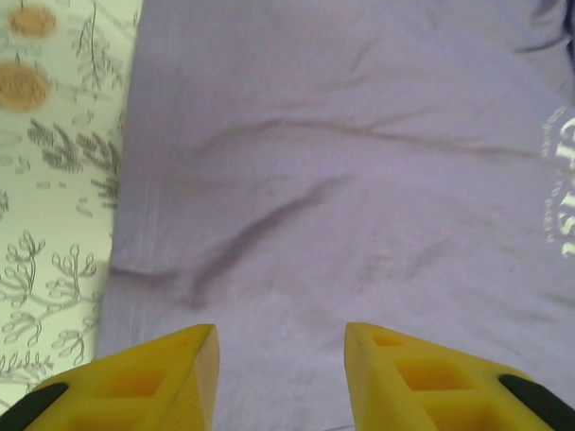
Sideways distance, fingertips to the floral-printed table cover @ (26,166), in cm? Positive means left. 13.2
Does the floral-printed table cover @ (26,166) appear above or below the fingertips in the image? Above
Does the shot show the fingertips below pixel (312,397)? No
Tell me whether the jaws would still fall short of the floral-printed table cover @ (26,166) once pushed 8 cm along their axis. Yes
